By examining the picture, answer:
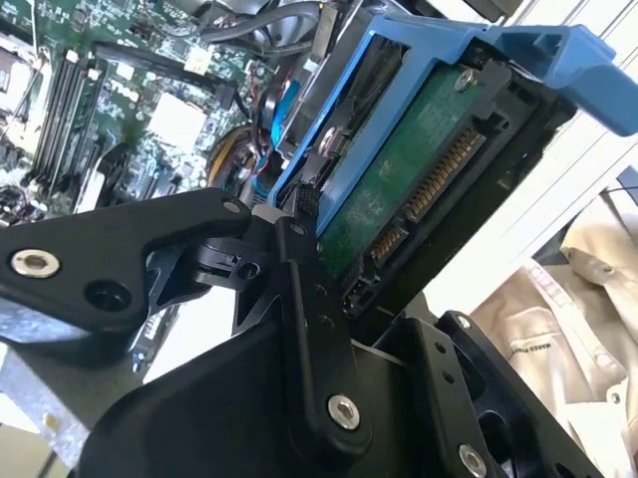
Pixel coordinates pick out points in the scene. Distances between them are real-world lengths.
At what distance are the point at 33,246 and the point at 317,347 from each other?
5.1cm

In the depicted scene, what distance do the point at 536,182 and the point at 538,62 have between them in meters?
0.418

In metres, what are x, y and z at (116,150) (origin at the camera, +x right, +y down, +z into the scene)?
(-0.183, -0.079, 0.356)

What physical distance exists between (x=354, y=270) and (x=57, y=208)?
427mm

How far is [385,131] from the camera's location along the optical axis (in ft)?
0.386

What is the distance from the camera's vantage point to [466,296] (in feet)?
1.763

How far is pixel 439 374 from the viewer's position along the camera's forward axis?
8.5cm

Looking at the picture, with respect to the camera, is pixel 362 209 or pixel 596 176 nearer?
pixel 362 209

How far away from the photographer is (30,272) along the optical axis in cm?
6.0

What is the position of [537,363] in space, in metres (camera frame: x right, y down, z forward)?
(0.351, 0.201, 0.624)

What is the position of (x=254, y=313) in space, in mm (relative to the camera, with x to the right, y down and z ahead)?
(-16, 19, 99)

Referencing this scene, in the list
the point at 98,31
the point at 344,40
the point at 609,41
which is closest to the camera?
the point at 344,40

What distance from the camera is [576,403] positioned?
54.9 cm

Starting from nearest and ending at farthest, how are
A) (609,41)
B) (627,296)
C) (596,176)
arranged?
1. (609,41)
2. (596,176)
3. (627,296)

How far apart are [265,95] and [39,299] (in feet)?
0.886

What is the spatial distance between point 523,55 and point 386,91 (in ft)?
0.161

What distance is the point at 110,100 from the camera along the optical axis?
37.6cm

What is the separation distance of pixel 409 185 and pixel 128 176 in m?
0.390

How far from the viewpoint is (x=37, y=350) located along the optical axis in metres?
0.061

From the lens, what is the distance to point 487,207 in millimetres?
92

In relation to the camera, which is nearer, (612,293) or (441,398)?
(441,398)

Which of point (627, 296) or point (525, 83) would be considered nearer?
point (525, 83)

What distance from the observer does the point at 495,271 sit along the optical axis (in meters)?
0.518
